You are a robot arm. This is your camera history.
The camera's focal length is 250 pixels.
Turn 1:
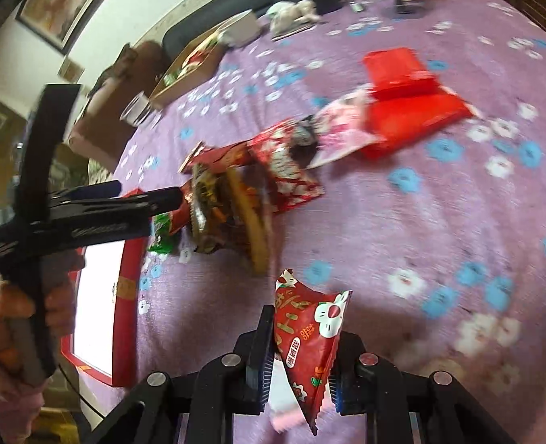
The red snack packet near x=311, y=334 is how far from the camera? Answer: 3.0 inches
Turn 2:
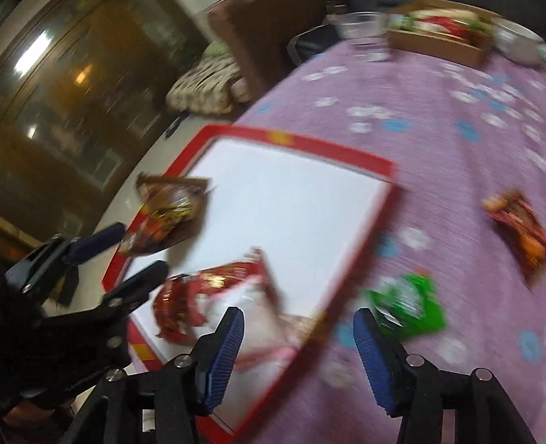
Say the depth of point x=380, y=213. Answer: 7.5 inches
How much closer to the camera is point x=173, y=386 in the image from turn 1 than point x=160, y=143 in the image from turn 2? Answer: 98.8 inches
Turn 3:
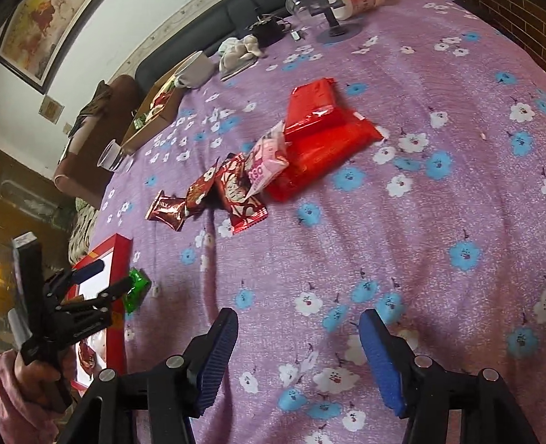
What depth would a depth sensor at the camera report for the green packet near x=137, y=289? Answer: 11.2 inches
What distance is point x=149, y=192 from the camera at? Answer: 15.2 inches
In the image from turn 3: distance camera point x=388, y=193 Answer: 6.8 inches
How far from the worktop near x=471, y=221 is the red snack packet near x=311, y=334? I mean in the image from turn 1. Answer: 5.0 inches
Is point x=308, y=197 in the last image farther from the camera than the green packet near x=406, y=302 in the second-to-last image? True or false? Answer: True
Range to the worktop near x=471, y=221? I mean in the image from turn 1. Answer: 4.7 inches
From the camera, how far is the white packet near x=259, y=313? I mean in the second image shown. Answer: 6.7 inches
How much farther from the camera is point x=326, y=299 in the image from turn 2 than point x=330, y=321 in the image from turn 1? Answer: 4.0 inches
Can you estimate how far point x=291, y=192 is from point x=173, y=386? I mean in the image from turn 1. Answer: 6.1 inches
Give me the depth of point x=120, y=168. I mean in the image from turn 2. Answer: 102.6 inches
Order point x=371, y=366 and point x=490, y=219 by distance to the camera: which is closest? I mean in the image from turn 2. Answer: Point x=371, y=366
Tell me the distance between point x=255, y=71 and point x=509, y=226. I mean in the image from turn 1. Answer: 14.5 inches
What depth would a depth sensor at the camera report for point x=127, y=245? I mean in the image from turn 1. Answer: 10.9 inches
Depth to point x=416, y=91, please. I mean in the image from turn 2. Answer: 9.3 inches
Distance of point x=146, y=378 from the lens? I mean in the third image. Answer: 2.5 inches
